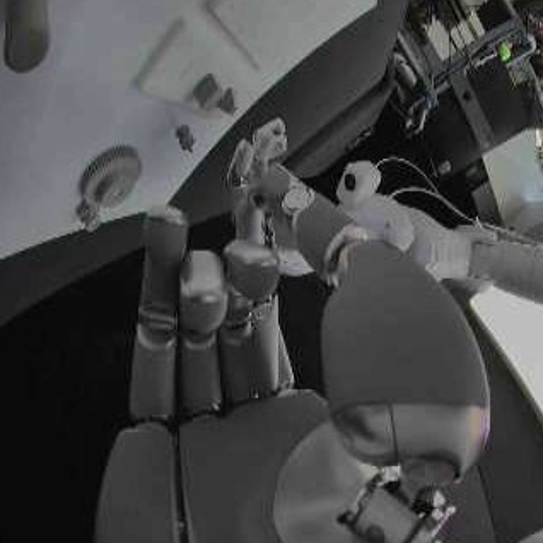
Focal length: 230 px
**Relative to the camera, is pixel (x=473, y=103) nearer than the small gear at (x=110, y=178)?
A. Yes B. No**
B. No

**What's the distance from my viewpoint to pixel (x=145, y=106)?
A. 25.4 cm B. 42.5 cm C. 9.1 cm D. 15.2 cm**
D. 15.2 cm

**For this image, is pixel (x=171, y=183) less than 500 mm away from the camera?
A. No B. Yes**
B. Yes

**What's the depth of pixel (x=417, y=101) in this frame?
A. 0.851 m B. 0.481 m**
A. 0.851 m

